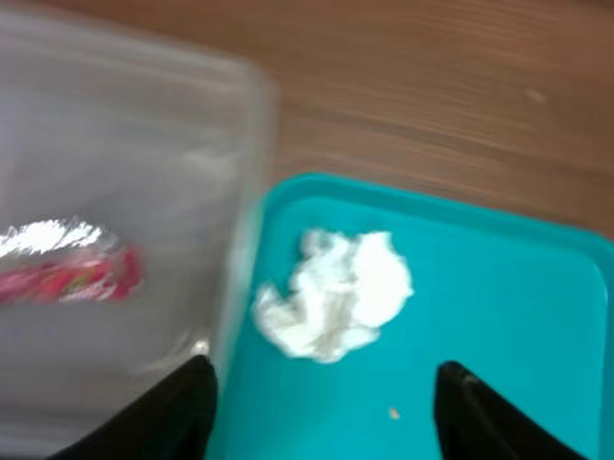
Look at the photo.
Which is nearest the camera out of the teal tray and the crumpled tissue? The crumpled tissue is closest.
Would the crumpled tissue go between two walls 5cm apart? Nope.
Looking at this picture, how long is the crumpled tissue? It's 10.4cm long.
Give me the depth of the red-and-silver wrapper. The camera is 26.7cm from the red-and-silver wrapper.
